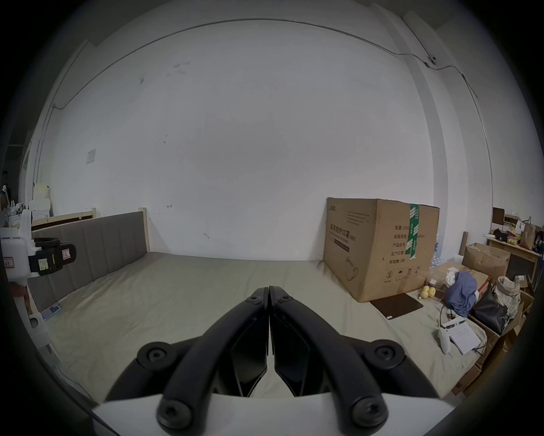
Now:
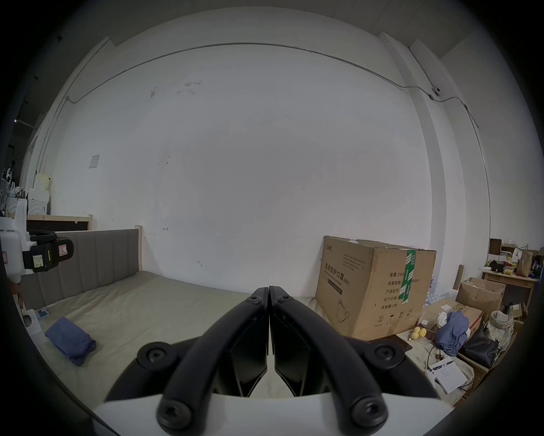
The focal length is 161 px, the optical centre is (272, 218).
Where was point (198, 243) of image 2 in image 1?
[203, 215]
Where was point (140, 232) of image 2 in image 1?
[144, 214]
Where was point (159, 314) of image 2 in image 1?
[170, 287]
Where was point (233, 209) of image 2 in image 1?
[235, 177]
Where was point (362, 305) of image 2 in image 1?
[370, 259]
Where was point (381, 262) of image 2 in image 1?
[385, 213]
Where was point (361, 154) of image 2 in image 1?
[358, 117]
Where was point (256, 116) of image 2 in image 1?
[249, 87]
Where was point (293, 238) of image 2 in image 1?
[296, 201]
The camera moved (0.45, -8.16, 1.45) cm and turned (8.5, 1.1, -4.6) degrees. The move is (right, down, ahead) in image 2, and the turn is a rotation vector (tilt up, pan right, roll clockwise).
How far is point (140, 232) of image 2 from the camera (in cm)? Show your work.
Same point in image 1: (144, 214)
Lens distortion: too large to triangulate
Estimated depth ≈ 107.2 cm
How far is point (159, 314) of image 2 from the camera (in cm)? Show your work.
Same point in image 1: (170, 287)
Lens distortion: too large to triangulate
Estimated depth ≈ 60.3 cm
